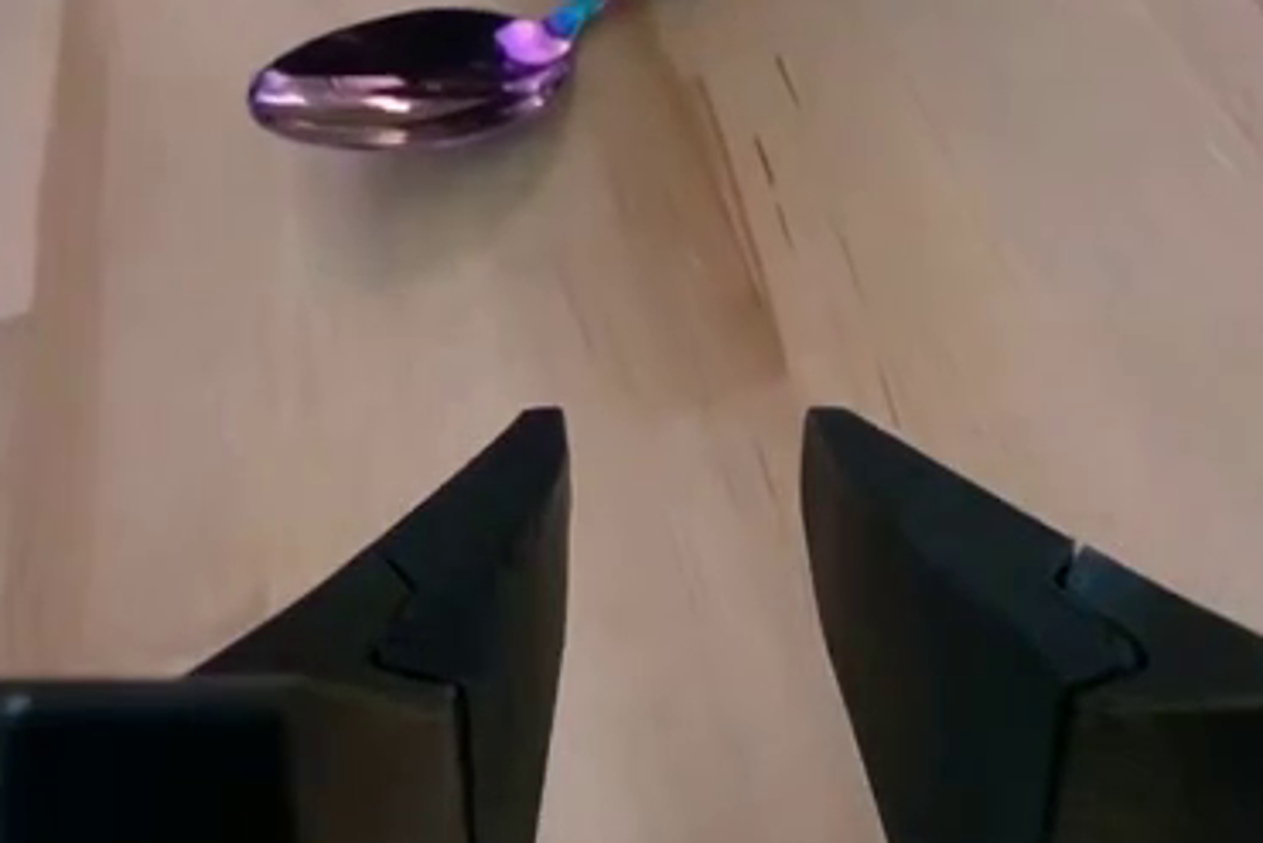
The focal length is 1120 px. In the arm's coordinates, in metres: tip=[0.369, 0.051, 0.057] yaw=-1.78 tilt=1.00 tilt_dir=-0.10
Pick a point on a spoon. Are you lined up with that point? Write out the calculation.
Spoon: at (407, 83)
Where the gripper would land if lowered vertically: (752, 675)
Error right in the picture ≈ -0.056 m
Error up in the picture ≈ 0.105 m
Picture right, in the arm's axes = (cos(yaw), sin(yaw)) = (cos(-1.78), sin(-1.78)) = (-0.208, -0.978)
Picture up, in the arm's axes = (-sin(yaw), cos(yaw)) = (0.978, -0.208)
Move = error right × picture right + error up × picture up = -0.056 × (-0.208, -0.978) + 0.105 × (0.978, -0.208) = (0.114, 0.033) m
Goal = tip + move = (0.369, 0.051) + (0.114, 0.033) = (0.483, 0.084) m
Length of the move = √(0.114² + 0.033²) = 0.119 m
Lined up (within 0.02 m)? 0.119 ≥ 0.02, so no
